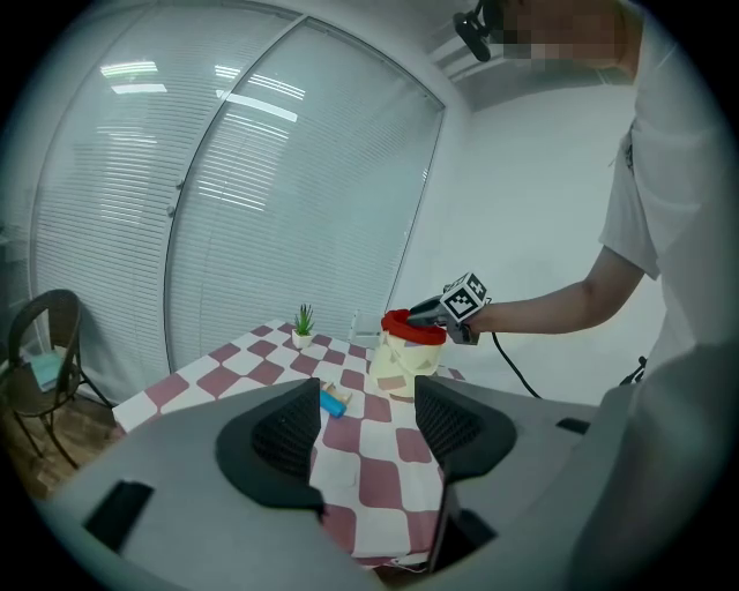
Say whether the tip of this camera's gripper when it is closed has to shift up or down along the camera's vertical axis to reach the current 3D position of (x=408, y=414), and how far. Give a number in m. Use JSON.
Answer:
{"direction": "down", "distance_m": 0.233}

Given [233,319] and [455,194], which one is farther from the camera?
[455,194]

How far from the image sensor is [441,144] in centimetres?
87.8

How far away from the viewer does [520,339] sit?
638 millimetres

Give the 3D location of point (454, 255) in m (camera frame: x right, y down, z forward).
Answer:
(0.531, -0.260, 1.030)

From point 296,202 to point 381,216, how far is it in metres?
0.429

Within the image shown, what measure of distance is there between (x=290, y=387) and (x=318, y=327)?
0.826 metres

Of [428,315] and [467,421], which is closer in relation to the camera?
[467,421]

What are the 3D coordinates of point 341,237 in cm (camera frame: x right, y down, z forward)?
(-14.1, -28.3, 79.8)

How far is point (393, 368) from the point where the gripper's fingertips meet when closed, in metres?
0.350

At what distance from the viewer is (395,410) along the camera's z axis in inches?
14.74

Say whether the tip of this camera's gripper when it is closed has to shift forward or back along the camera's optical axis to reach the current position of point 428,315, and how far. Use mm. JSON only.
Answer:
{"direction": "forward", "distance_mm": 296}

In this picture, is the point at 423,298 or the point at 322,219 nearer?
the point at 322,219

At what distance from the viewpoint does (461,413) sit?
0.055 m

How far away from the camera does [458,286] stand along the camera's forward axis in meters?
0.326

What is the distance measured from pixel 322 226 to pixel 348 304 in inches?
16.10

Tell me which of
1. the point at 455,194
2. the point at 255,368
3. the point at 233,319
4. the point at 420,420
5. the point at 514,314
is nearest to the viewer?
the point at 420,420

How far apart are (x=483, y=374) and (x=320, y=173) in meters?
1.247

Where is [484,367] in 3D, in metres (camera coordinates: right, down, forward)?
(0.585, 0.368, 0.769)

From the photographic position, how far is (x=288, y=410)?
6.3cm

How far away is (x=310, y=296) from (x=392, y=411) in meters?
0.616

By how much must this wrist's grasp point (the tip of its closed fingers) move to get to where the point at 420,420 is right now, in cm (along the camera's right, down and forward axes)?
(2.1, 1.8, -2.4)

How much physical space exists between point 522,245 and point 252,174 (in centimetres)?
125.7

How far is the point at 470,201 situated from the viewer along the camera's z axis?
37.59 inches

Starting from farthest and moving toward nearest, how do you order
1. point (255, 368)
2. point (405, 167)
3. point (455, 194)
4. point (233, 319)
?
point (455, 194) → point (405, 167) → point (233, 319) → point (255, 368)

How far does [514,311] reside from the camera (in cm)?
29.9

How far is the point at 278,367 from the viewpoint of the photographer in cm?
39.7
